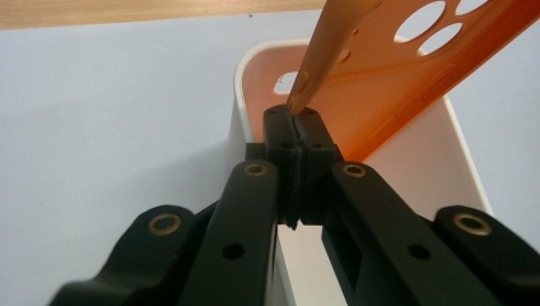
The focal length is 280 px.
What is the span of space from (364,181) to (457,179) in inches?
3.01

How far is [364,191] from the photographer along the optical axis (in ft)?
0.23

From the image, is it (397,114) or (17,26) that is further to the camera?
(17,26)

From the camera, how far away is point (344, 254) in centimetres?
7.6

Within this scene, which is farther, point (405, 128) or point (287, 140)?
point (405, 128)

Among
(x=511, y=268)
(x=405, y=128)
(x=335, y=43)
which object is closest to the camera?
(x=511, y=268)

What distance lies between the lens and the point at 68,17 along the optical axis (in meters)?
0.21

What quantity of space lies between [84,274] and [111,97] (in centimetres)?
11.0

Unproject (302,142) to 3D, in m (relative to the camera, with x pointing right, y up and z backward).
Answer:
(0.011, 0.003, -0.092)

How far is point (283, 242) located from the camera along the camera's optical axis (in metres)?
0.18

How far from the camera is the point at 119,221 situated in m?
0.17

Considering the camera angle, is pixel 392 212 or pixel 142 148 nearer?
pixel 392 212

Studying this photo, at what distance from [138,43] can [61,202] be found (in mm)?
117

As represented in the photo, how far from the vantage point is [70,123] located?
0.17 metres

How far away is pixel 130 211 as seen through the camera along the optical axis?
0.17m

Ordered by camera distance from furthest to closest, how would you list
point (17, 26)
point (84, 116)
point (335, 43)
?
point (17, 26) > point (84, 116) > point (335, 43)

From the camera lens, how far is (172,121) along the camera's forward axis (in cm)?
18.9

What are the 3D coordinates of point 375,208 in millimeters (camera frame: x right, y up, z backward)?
(25, -13, -64)

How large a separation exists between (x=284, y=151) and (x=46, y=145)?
0.530 feet

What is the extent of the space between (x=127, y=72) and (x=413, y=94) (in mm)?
181

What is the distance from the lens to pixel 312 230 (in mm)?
188

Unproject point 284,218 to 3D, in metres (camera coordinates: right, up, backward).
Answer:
(0.005, -0.023, -0.095)

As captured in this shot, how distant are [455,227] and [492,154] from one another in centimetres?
24.3
